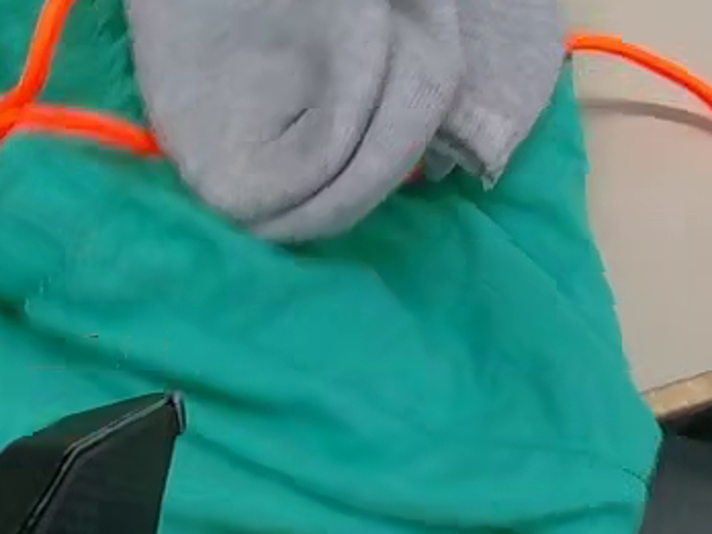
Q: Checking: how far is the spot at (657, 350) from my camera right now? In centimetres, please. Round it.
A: 22
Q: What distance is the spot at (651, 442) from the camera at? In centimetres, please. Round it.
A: 19
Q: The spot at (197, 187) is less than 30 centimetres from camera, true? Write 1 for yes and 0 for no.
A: 1
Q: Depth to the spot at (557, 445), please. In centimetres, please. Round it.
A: 19
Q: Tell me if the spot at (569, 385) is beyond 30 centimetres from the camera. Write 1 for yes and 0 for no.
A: 0
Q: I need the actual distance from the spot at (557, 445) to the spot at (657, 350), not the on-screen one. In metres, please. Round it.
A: 0.05
